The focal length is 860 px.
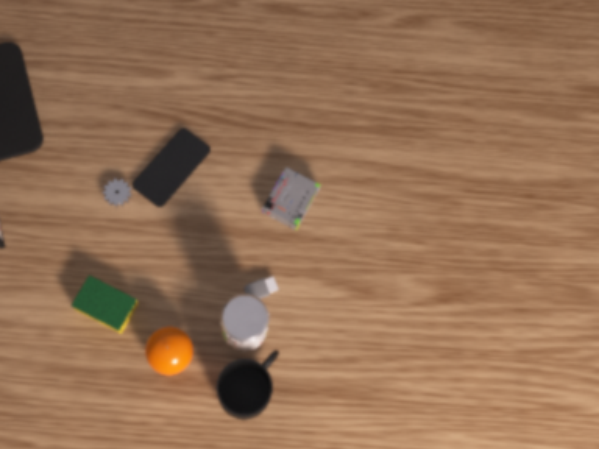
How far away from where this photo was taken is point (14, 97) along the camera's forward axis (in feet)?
4.896

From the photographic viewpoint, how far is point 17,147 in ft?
4.813

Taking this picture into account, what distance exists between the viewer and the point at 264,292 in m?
1.421

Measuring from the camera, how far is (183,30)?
1.562 metres

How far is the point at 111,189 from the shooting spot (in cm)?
145.4

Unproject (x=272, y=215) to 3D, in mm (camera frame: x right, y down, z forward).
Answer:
(-47, -15, 1462)

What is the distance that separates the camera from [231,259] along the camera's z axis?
57.00 inches

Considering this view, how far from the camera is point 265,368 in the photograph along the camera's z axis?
4.317 ft

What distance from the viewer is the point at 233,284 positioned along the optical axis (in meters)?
1.436

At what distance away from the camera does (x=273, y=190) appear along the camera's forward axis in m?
1.456
